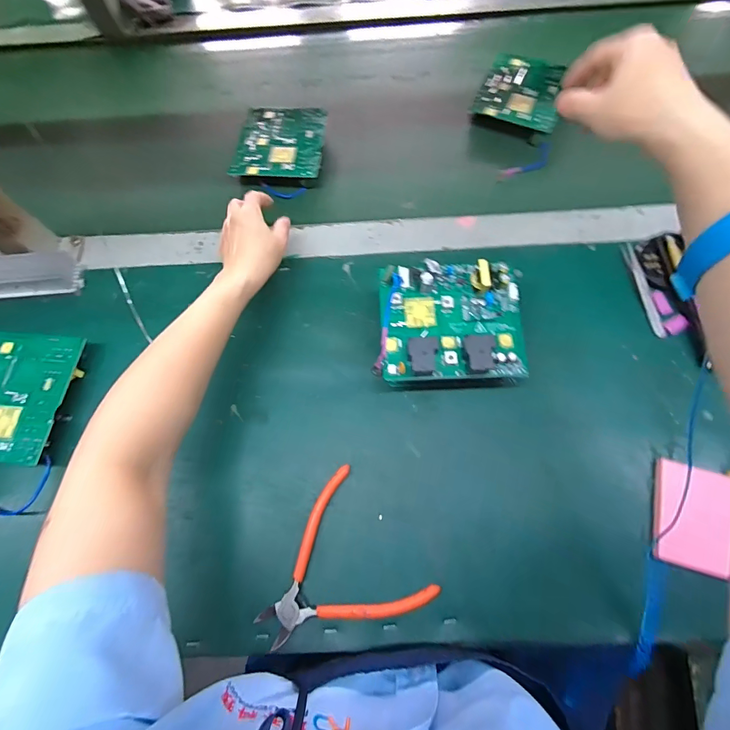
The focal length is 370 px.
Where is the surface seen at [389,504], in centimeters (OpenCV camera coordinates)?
(2.3, 13.1, 34.8)

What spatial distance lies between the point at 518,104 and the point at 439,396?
0.414 m

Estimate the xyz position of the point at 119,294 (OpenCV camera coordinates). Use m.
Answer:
(-0.284, -0.081, 0.431)

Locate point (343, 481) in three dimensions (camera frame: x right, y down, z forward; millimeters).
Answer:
(-20, 112, 356)

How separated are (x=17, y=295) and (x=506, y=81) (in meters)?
0.673

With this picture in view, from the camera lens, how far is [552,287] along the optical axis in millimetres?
429

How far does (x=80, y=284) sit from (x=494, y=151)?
557 millimetres

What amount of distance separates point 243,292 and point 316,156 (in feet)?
0.801

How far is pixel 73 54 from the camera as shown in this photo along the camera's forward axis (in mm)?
619

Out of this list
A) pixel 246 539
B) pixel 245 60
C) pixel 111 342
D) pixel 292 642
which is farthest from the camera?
pixel 245 60

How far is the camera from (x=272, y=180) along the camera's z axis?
49.3 centimetres

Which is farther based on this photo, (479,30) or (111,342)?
(479,30)

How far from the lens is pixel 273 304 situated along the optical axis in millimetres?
426

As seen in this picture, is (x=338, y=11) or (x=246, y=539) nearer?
(x=246, y=539)

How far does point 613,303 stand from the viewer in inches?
16.19

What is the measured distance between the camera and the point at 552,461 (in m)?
0.365

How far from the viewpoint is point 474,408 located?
381 mm

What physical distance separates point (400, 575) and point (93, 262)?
492 millimetres

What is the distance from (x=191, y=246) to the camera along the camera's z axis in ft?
1.495

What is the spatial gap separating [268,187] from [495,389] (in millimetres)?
382

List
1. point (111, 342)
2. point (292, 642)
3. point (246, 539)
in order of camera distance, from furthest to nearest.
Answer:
1. point (111, 342)
2. point (246, 539)
3. point (292, 642)

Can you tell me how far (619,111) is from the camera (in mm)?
233
